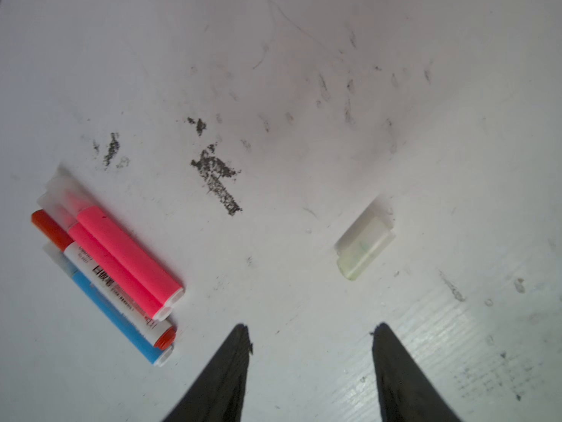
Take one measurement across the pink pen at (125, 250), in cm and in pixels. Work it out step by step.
Real size: about 14.0 cm
Edge pixels: (52, 178), (177, 301)
Apparent size = sqrt((177 - 52)^2 + (301 - 178)^2) = 175 px
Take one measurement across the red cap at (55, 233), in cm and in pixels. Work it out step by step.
Real size: about 3.8 cm
Edge pixels: (34, 212), (68, 246)
Apparent size = sqrt((68 - 34)^2 + (246 - 212)^2) = 48 px
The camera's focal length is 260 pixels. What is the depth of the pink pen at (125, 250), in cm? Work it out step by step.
Depth = focal length * real size / apparent size = 260 * 14.0 / 175 = 20.8 cm
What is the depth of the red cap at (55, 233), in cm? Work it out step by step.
Depth = focal length * real size / apparent size = 260 * 3.8 / 48 = 20.6 cm
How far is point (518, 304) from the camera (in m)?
0.140
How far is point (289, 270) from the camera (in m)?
0.172
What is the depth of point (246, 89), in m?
0.160
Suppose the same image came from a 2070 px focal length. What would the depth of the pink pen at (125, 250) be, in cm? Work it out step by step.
Depth = focal length * real size / apparent size = 2070 * 14.0 / 175 = 165.6 cm
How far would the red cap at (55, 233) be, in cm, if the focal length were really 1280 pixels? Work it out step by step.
Depth = focal length * real size / apparent size = 1280 * 3.8 / 48 = 101.3 cm
